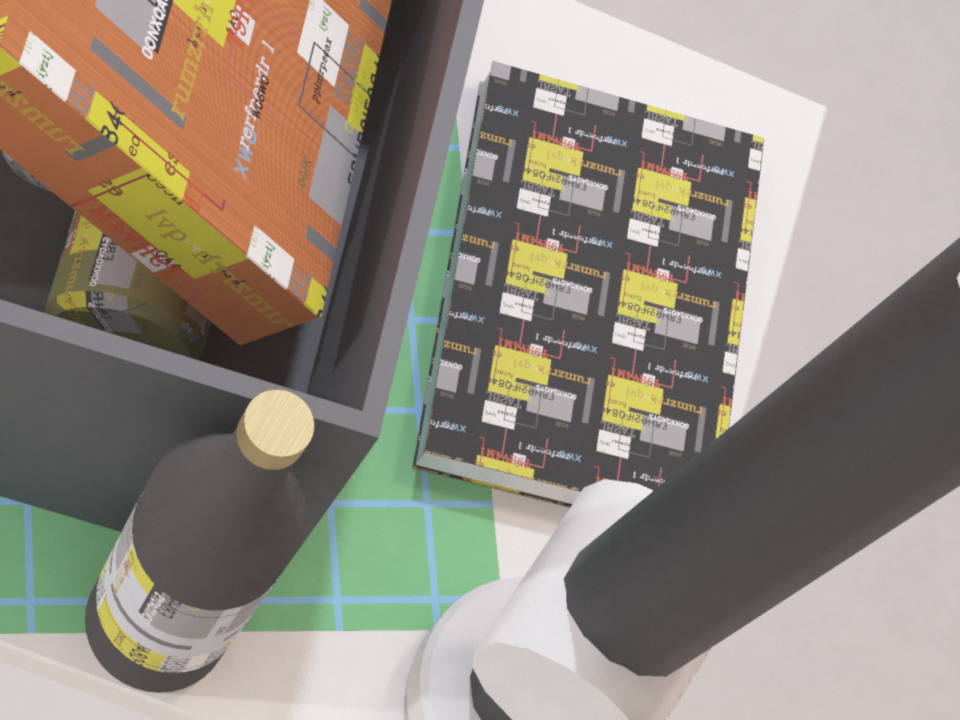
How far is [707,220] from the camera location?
5.145 ft

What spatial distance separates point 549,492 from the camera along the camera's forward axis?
149.6 cm

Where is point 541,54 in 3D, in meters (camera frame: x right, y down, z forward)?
(0.036, -0.181, 1.610)

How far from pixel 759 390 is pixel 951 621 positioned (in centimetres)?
27.4

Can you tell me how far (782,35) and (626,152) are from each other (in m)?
1.134

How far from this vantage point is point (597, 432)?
1.498m

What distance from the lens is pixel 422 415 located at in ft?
4.923

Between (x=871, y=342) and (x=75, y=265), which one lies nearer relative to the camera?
(x=871, y=342)

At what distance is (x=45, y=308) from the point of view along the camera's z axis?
1.459m

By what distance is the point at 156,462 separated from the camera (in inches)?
52.37

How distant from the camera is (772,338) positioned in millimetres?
2536

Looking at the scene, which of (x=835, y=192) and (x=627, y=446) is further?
(x=835, y=192)

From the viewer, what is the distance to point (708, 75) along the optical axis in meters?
1.638

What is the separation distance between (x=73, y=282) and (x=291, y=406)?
28.1 cm

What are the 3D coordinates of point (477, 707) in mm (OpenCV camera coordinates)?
(-1, 180, 1405)

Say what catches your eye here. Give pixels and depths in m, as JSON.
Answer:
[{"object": "book", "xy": [588, 291], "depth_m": 1.529}]

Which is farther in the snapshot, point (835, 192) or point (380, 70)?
point (835, 192)

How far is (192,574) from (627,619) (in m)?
0.198
